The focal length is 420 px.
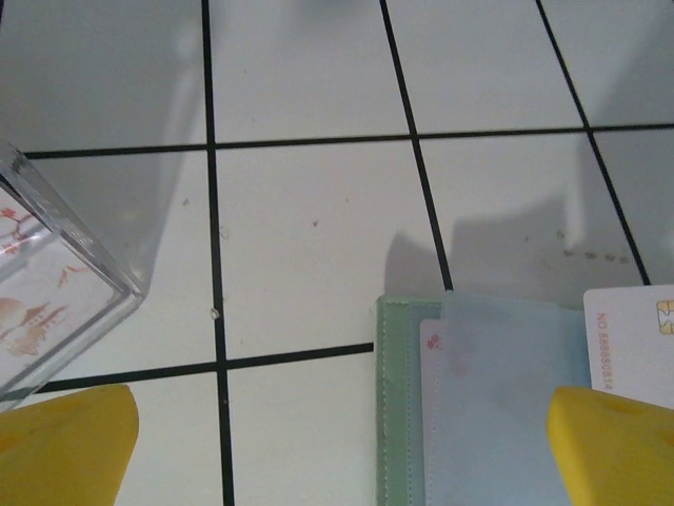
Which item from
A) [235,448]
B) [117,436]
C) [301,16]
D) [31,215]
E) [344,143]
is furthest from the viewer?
[301,16]

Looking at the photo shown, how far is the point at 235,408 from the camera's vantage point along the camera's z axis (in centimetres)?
15.9

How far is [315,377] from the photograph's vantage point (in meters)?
0.166

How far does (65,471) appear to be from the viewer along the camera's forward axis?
0.234ft

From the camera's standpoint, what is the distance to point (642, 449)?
0.222ft

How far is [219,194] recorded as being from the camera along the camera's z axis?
0.187 m

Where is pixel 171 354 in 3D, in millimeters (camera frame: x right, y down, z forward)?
(-64, 39, 163)

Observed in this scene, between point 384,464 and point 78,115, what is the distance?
20.2 centimetres

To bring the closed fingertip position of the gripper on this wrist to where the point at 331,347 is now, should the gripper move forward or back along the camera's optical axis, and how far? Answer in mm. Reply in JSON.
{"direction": "forward", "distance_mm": 77}

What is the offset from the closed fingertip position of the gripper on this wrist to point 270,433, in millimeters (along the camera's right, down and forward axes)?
(-26, 33, 64)

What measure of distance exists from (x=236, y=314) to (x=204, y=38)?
0.147m

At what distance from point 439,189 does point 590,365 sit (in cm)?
10.0

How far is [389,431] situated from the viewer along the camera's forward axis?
155 millimetres

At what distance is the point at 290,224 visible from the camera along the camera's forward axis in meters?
0.187

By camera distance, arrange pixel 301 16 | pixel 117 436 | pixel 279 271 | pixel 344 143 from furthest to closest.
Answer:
1. pixel 301 16
2. pixel 344 143
3. pixel 279 271
4. pixel 117 436

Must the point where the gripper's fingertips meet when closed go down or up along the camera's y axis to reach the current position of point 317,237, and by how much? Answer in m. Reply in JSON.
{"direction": "up", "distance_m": 0.042}

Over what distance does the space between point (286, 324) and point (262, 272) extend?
2.4 cm

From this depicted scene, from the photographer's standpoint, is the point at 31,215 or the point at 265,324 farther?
the point at 265,324

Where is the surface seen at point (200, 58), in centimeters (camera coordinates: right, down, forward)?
(-6.8, -10.0, 21.1)

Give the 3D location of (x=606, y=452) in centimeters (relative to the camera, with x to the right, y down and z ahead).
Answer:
(5.0, 3.6, 7.6)

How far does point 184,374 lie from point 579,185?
0.208 m

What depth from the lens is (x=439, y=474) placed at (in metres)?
0.152

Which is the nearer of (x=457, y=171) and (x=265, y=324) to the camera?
(x=265, y=324)

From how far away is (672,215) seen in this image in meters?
0.213

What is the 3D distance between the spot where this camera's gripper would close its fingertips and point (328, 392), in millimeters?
74

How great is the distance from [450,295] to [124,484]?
0.146m
